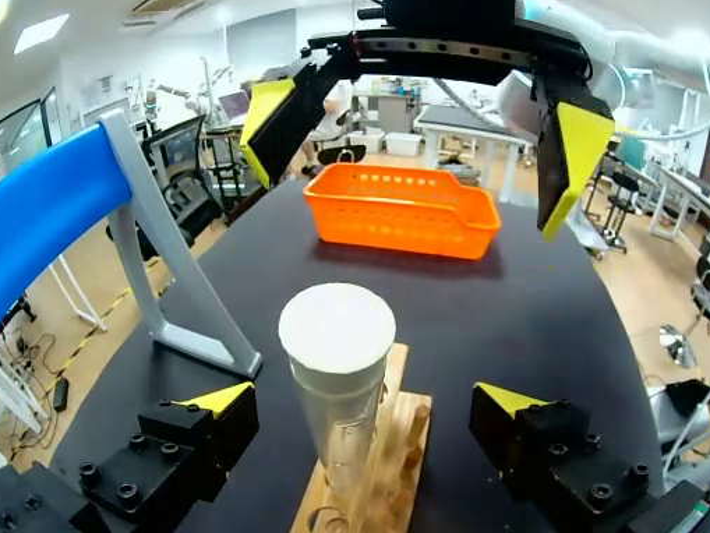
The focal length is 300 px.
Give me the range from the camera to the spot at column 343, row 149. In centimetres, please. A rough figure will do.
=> It's 168 centimetres away.
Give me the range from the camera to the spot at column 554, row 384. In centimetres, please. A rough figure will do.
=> It's 25 centimetres away.
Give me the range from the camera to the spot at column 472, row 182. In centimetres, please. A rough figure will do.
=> It's 206 centimetres away.
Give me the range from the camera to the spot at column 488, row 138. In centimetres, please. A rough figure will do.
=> It's 142 centimetres away.
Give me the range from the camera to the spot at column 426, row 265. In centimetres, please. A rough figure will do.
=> It's 42 centimetres away.
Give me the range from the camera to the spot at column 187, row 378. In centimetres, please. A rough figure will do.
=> It's 27 centimetres away.
